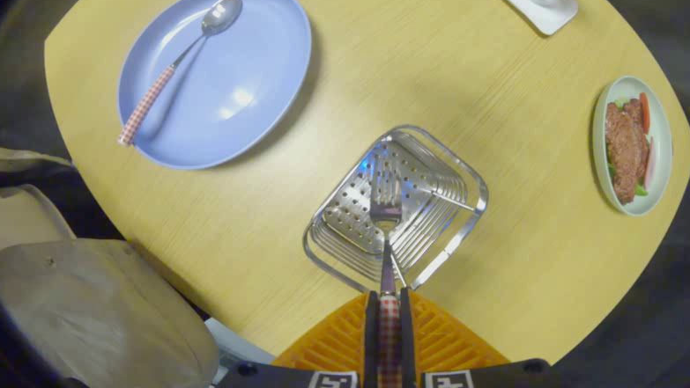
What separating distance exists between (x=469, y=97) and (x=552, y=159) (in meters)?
0.121

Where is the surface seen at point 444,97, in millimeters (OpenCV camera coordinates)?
(92, -106, 249)

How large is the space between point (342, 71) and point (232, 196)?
178 millimetres

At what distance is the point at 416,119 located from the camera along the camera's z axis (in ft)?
0.833

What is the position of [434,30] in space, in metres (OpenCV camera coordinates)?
(0.084, -0.191, 0.237)

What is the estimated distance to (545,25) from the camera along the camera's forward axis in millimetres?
217

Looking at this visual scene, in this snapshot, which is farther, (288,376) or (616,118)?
(616,118)

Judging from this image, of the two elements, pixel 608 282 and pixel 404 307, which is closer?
pixel 404 307

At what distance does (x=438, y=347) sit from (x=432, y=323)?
0.019 metres

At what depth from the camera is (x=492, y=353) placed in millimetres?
77

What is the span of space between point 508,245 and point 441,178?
0.393 ft

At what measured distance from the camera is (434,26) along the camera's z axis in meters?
0.236

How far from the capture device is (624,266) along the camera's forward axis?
0.253m

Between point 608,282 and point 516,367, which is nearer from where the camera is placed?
point 516,367

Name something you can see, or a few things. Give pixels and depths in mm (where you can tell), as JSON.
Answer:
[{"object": "wire cutlery holder", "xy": [441, 163]}, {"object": "cloth-covered seat", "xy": [98, 311]}, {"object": "spoon", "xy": [176, 60], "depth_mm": 243}, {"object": "blue plate", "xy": [247, 74], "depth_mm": 249}, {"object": "fork", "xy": [387, 223]}]

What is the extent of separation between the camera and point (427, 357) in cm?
8.3

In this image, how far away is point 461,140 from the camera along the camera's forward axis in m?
0.254

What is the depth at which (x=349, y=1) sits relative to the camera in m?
0.236
